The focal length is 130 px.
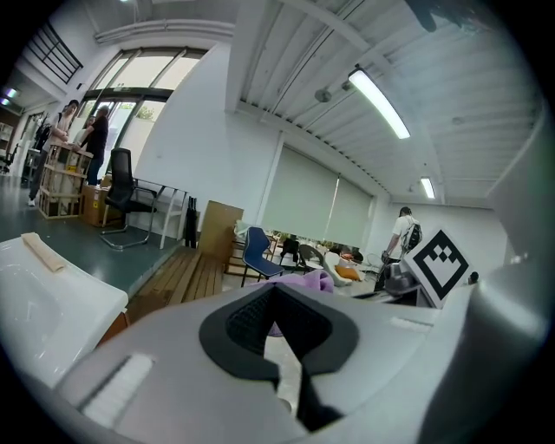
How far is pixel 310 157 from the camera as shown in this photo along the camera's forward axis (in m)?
2.75

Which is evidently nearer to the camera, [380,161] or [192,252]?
[192,252]

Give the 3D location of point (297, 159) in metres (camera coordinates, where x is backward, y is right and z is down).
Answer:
(-2.638, 0.530, -1.256)

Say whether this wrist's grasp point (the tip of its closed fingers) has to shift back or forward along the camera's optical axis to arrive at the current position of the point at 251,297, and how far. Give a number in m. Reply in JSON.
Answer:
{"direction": "back", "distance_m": 0.033}

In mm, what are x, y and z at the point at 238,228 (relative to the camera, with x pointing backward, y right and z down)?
(-1692, -452, 132)

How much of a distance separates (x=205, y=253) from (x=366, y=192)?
4622mm

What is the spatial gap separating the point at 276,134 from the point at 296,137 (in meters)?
0.40

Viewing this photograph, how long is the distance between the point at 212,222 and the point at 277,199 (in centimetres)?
126.7

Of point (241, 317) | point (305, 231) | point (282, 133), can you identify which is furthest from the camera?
point (305, 231)

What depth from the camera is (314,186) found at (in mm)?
2842

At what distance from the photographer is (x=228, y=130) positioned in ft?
6.44

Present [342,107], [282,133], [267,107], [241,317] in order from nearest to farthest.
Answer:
[241,317]
[342,107]
[267,107]
[282,133]

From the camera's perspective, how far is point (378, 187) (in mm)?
3418

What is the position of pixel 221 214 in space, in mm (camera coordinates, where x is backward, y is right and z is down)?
(-2059, -828, -63)

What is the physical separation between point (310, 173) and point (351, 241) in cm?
235.2

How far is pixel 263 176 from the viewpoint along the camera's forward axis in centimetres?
229.0

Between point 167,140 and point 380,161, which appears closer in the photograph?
point 167,140

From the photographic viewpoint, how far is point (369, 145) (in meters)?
2.03

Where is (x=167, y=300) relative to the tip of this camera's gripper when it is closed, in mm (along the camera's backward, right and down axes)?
(-596, -767, 545)

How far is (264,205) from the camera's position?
2307mm

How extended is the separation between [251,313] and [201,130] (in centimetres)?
260.7

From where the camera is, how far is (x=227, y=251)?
191.0cm

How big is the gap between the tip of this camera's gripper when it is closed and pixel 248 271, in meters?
1.98

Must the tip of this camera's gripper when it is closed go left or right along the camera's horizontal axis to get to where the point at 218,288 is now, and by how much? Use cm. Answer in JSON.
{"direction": "left", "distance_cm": 58.4}

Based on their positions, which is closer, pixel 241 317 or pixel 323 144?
pixel 241 317

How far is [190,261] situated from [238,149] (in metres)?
1.89

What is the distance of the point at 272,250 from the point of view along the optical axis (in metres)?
2.14
